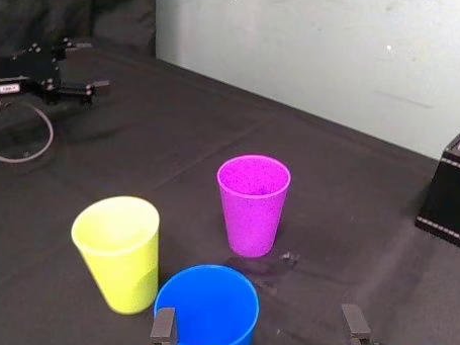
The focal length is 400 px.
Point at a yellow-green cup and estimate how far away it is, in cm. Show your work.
Position in the image: (114, 232)
Opposite edges: (112, 308), (116, 197)
Size in pixels = √((116 − 112)² + (308 − 197)²) = 111 px
True size ≈ 9.2 cm
Distance = focal length × true size / size in pixels = 400 × 9.2 / 111 = 33.2 cm
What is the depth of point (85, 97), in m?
0.47
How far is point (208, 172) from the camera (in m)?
0.50
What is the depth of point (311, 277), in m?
0.36
